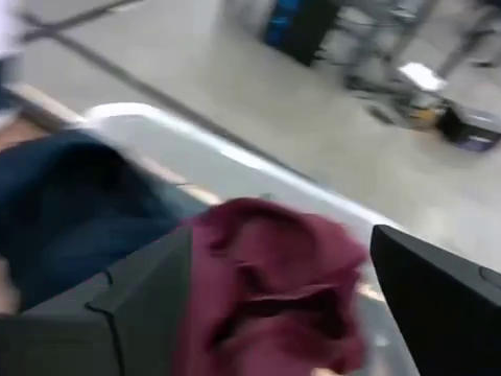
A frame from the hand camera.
How far ahead, along the approach direction, is the dark garment near (70,210) from the gripper fingers? Round it. Don't use digits.
Three inches
Does reaching the dark garment near (70,210) mean moving the hand left or right?
Left
